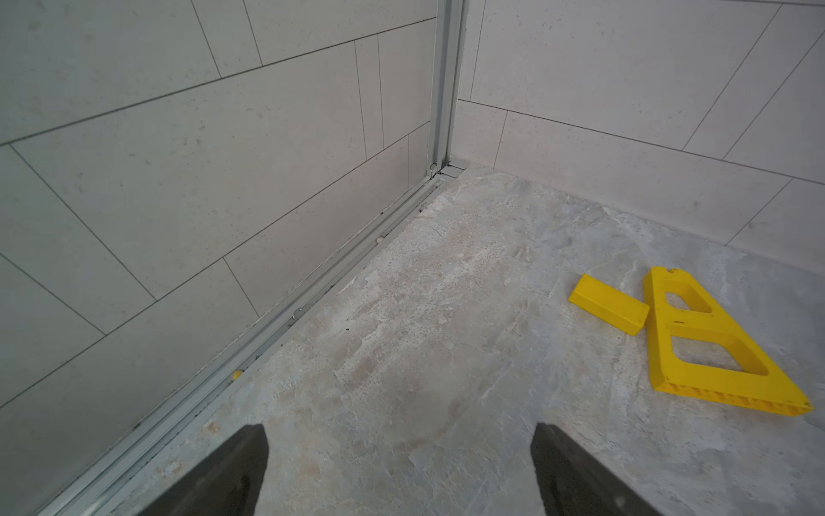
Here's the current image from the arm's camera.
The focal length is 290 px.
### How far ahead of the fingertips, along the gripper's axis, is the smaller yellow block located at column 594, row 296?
16.9cm.

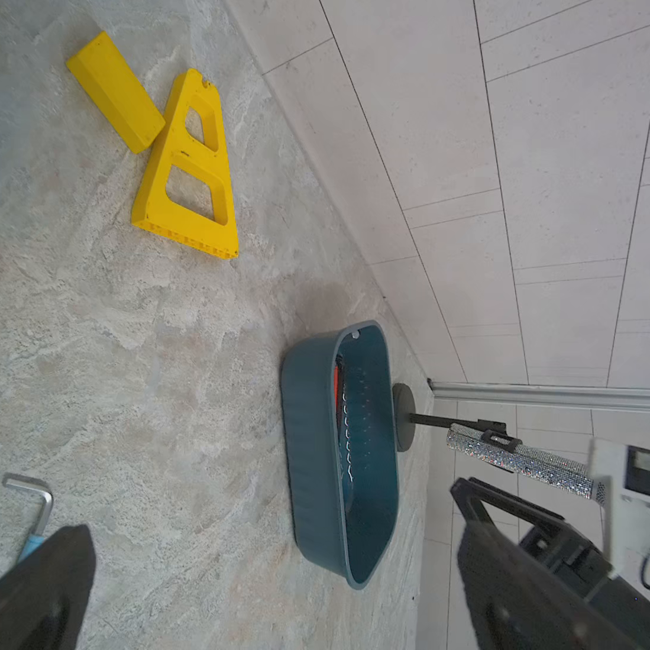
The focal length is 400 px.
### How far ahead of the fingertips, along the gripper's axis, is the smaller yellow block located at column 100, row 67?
20.9cm.

